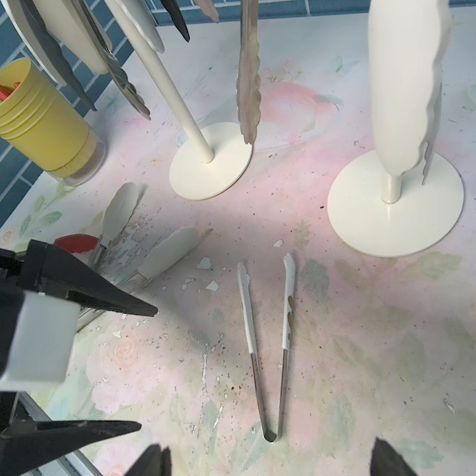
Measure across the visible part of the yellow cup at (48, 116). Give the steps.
True span: about 10.5 cm
Edges: (21, 151), (63, 98)
Span in pixels = sqrt((63 - 21)^2 + (151 - 98)^2) = 68 px
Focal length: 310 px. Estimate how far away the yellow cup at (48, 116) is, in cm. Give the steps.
Distance from the camera = focal length * true span / span in pixels = 310 * 10.5 / 68 = 47.9 cm
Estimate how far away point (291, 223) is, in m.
0.388
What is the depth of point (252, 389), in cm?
32.3
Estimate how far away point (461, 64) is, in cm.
39.5
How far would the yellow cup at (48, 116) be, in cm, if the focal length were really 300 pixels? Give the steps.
Distance from the camera = focal length * true span / span in pixels = 300 * 10.5 / 68 = 46.3 cm
